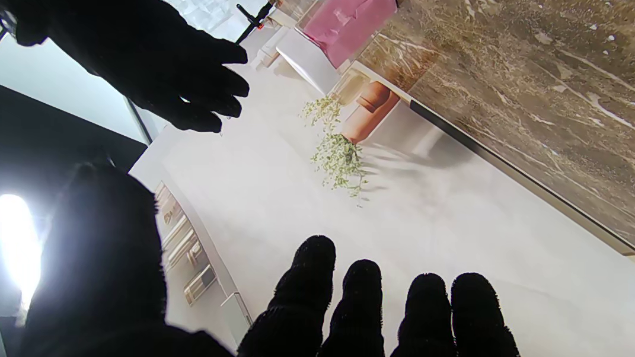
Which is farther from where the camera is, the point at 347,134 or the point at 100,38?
the point at 347,134

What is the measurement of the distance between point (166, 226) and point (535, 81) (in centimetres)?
98.3

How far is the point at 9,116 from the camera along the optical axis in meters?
3.280

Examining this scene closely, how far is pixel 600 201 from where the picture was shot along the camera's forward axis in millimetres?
380

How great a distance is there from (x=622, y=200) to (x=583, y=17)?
250 mm

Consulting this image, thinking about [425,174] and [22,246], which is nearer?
[425,174]

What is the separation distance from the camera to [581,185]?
39.0 cm

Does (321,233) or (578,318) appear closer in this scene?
(578,318)

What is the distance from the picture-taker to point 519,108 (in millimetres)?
354

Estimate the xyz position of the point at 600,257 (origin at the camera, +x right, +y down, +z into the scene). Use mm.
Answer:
(461, 128, 501)

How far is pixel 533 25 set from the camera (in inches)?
9.39

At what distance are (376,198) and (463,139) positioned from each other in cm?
22.1

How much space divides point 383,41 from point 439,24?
0.576 ft

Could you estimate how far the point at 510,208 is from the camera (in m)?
0.592

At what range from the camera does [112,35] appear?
0.229 meters

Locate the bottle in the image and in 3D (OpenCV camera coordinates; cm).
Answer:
[350, 16], at (3.5, -17.0, 34.9)

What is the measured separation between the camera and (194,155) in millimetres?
1045

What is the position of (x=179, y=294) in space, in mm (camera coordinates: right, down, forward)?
(-376, 319, 883)
